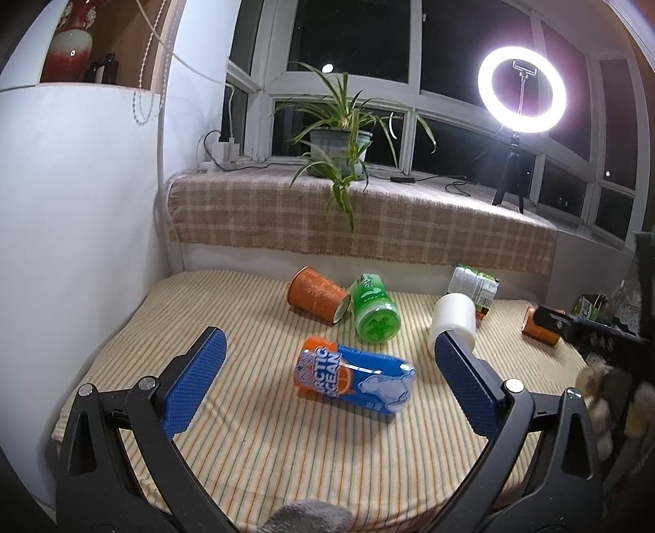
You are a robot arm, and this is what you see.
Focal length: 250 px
What's the depth to the surface at (x=361, y=199) in cm?
Answer: The surface at (x=361, y=199) sits 44.1 cm from the camera.
Tell me the distance between the camera and the surface at (x=295, y=307). Report lengths in cm.
Answer: The distance from the camera to the surface at (x=295, y=307) comes out to 41.9 cm.
Looking at this photo, what's the depth of the surface at (x=190, y=251) in cm?
Answer: The surface at (x=190, y=251) lies at roughly 49.3 cm from the camera.
How far away from the viewer does the surface at (x=296, y=473) sit in cm?
Answer: The picture puts the surface at (x=296, y=473) at a depth of 17.0 cm.
